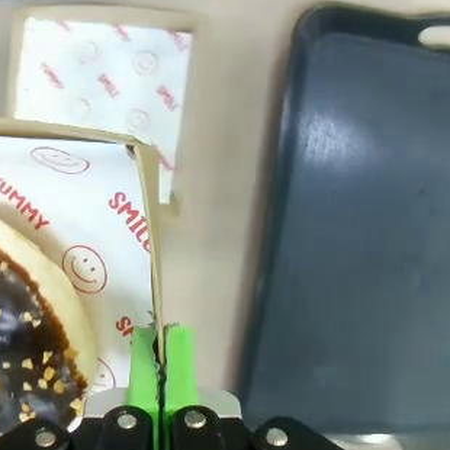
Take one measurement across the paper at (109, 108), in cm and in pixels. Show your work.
True span: about 12.6 cm
Edge pixels: (17, 96), (181, 118)
Apparent span = sqrt((181 - 17)^2 + (118 - 96)^2) = 165 px
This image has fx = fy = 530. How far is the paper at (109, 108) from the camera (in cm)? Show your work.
Distance = focal length * true span / apparent span = 530 * 12.6 / 165 = 40.5 cm
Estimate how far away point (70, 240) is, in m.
0.145
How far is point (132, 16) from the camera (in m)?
0.364
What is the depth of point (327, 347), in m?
0.426
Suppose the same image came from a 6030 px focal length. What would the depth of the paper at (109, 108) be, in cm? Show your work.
Distance = focal length * true span / apparent span = 6030 * 12.6 / 165 = 460.5 cm
